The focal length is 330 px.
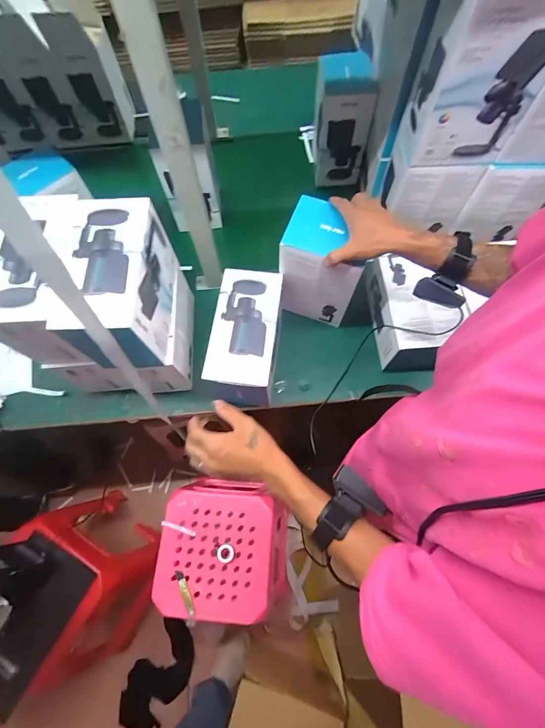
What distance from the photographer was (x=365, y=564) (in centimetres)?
33.8

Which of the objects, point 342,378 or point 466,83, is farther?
point 342,378

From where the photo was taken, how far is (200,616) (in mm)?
785

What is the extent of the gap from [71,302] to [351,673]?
133.3 centimetres

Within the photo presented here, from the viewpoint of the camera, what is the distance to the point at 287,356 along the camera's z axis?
0.737 m

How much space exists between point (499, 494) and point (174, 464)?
1363 millimetres

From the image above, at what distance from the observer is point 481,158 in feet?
1.850

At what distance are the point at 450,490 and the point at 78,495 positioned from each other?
146.2cm

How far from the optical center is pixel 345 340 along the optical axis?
0.736 meters

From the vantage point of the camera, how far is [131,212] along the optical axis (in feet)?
1.675

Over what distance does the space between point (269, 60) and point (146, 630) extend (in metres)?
1.885

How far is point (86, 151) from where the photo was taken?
0.964 metres

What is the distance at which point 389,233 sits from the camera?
0.485 m

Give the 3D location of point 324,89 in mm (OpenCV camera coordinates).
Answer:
(111, -588, 711)

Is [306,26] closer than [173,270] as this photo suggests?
No

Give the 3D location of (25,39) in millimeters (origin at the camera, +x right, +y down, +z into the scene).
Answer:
(-566, -742, 759)

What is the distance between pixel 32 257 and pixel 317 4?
1.186 m

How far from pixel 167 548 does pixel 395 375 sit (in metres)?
0.703

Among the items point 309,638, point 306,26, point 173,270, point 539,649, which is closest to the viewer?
point 539,649

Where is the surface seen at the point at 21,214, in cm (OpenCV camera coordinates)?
(-19.5, -11.6, 25.7)

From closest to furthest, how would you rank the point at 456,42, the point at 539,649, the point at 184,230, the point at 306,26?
1. the point at 539,649
2. the point at 456,42
3. the point at 184,230
4. the point at 306,26

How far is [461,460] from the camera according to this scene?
248 millimetres

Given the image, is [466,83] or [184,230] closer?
[466,83]
